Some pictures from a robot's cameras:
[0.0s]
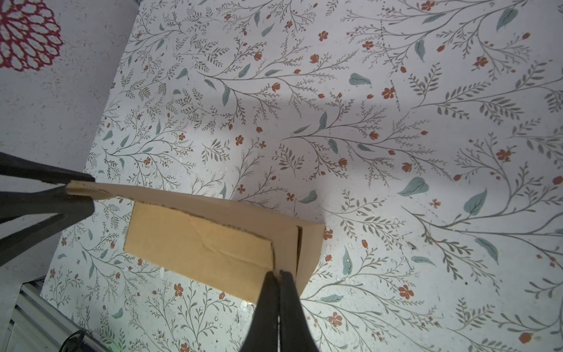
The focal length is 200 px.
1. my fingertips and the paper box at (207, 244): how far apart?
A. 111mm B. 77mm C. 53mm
B
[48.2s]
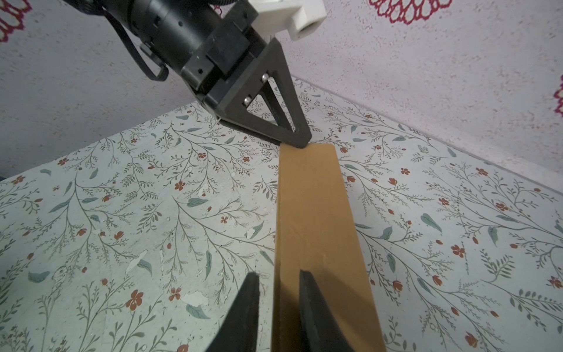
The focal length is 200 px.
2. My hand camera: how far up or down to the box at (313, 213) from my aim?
2mm up
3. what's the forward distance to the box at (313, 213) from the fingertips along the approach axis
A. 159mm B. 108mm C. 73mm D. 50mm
D
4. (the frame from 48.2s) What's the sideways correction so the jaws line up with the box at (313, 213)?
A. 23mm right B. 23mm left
A
